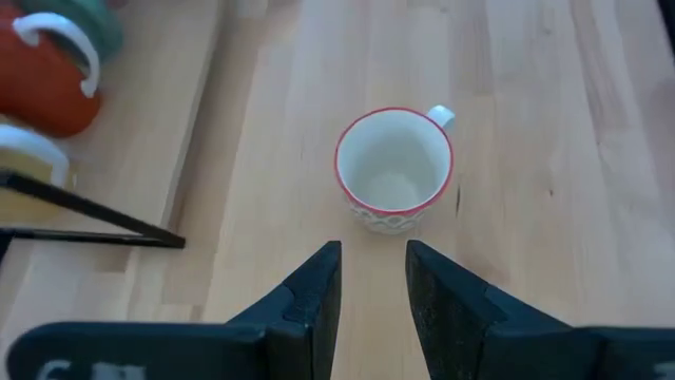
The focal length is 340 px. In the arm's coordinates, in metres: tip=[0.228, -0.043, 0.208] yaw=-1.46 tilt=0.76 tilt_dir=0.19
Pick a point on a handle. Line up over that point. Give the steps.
Handle: at (50, 21)
Going straight down, the gripper lands at: (372, 310)
Offset right in the picture: about -0.253 m
Offset up in the picture: about 0.213 m
Picture right, in the arm's axes = (cos(yaw), sin(yaw)) = (cos(-1.46), sin(-1.46)) = (0.111, -0.994)
Picture up, in the arm's axes = (-sin(yaw), cos(yaw)) = (0.994, 0.111)
Move = offset right * picture right + offset up * picture up = -0.253 * (0.111, -0.994) + 0.213 * (0.994, 0.111) = (0.184, 0.275) m
Target = tip + move = (0.228, -0.043) + (0.184, 0.275) = (0.412, 0.232) m
Distance to move = sqrt(0.184^2 + 0.275^2) = 0.331 m
Lined up before moving (within 0.02 m)? 0.331 >= 0.02, so no
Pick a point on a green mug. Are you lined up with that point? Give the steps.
Green mug: at (90, 16)
Going straight down, the gripper lands at: (372, 310)
Offset right in the picture: about -0.266 m
Offset up in the picture: about 0.267 m
Picture right, in the arm's axes = (cos(yaw), sin(yaw)) = (cos(-1.46), sin(-1.46)) = (0.111, -0.994)
Picture up, in the arm's axes = (-sin(yaw), cos(yaw)) = (0.994, 0.111)
Move = offset right * picture right + offset up * picture up = -0.266 * (0.111, -0.994) + 0.267 * (0.994, 0.111) = (0.236, 0.294) m
Target = tip + move = (0.228, -0.043) + (0.236, 0.294) = (0.464, 0.251) m
Distance to move = sqrt(0.236^2 + 0.294^2) = 0.377 m
Lined up (within 0.02 m)? 0.377 >= 0.02, so no
